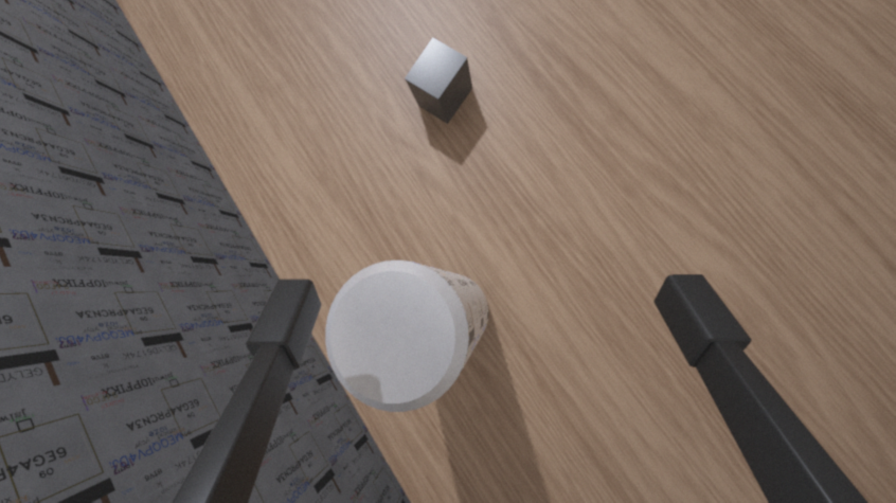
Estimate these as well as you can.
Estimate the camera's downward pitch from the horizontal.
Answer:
approx. 79°
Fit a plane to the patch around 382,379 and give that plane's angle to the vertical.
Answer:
approx. 90°
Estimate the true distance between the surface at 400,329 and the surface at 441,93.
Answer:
approx. 0.17 m
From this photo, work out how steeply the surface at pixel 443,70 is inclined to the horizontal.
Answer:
approx. 0°
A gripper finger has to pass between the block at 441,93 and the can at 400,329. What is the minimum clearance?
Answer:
approx. 0.11 m
